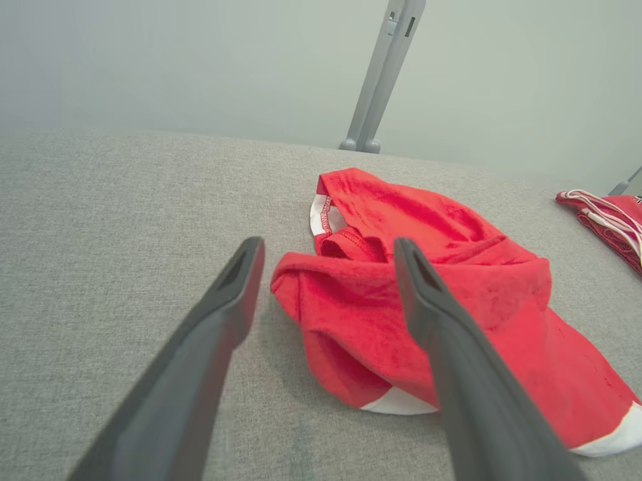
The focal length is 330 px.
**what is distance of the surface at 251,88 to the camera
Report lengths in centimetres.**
around 61.7 centimetres

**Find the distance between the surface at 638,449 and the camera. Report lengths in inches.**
around 8.9 inches

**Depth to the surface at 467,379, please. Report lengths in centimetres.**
around 6.3 centimetres

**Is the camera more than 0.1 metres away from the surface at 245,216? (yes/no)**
yes

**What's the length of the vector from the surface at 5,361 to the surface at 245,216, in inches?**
around 6.9 inches

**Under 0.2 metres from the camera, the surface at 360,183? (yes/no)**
no

